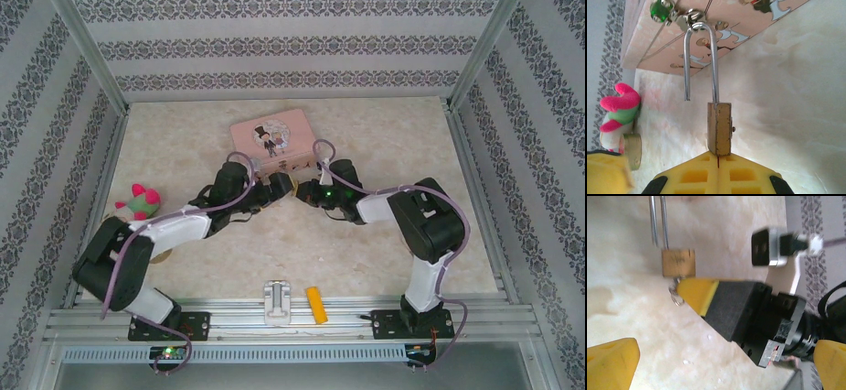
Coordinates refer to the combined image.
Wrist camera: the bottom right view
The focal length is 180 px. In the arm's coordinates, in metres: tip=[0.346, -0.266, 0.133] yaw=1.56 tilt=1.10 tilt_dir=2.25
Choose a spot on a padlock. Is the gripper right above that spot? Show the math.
Padlock: at (678, 262)
Spot straight below the gripper: (618, 332)
Offset right in the image ≈ 0.019 m
Offset up in the image ≈ 0.061 m
Image right, in the arm's axes = (cos(yaw), sin(yaw)) = (cos(1.56), sin(1.56)) = (0.011, 1.000)
Image up, in the arm's axes = (-sin(yaw), cos(yaw)) = (-1.000, 0.011)
Move = offset right * image right + offset up * image up = 0.019 * (0.011, 1.000) + 0.061 * (-1.000, 0.011) = (-0.061, 0.020) m
Target = tip + move = (0.346, -0.266) + (-0.061, 0.020) = (0.285, -0.246) m
Distance to move = sqrt((-0.061)^2 + 0.020^2) = 0.064 m
Lined up (within 0.02 m)? 0.064 >= 0.02, so no
